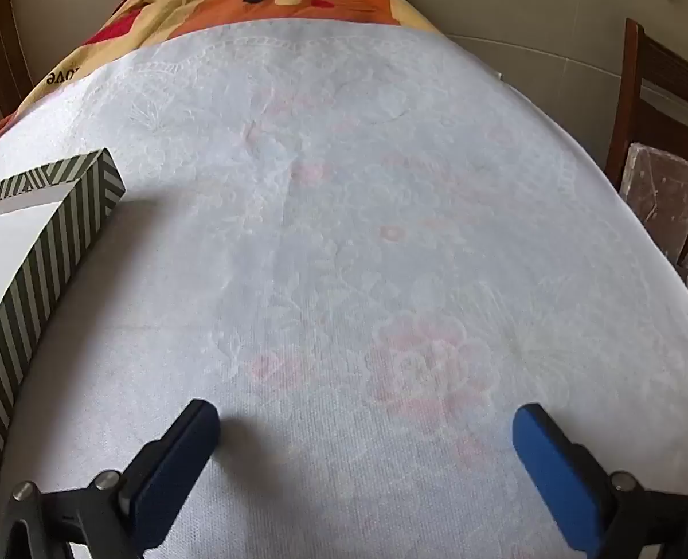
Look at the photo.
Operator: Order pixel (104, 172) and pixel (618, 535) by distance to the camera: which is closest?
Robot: I'd say pixel (618, 535).
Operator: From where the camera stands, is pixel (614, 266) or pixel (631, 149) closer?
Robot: Looks like pixel (614, 266).
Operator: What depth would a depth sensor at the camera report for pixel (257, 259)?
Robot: Depth: 16.0cm.
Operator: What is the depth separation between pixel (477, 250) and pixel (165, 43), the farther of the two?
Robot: By about 10.2cm.
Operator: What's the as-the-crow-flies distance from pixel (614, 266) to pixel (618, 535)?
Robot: It's about 15.9cm.
